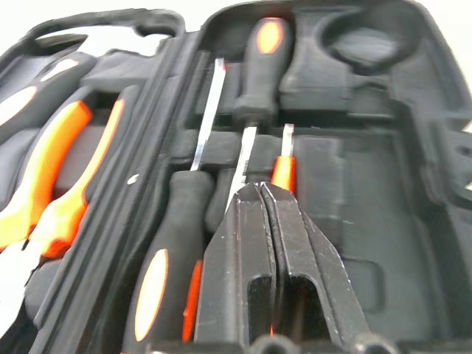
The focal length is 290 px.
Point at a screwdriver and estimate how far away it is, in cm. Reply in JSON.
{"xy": [269, 43], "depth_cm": 16.9}
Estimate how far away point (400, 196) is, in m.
0.124
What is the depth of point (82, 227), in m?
0.116
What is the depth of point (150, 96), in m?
0.158
